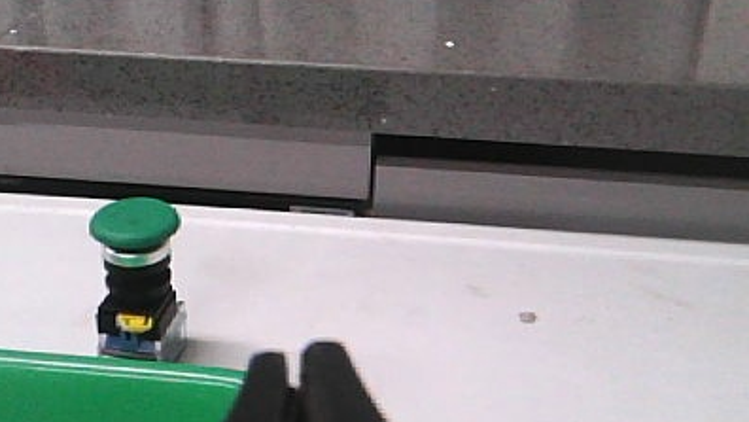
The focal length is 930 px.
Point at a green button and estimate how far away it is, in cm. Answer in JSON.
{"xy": [133, 224], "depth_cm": 39.0}
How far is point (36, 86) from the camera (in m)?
0.54
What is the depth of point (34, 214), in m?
0.56
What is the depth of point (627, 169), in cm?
54.0
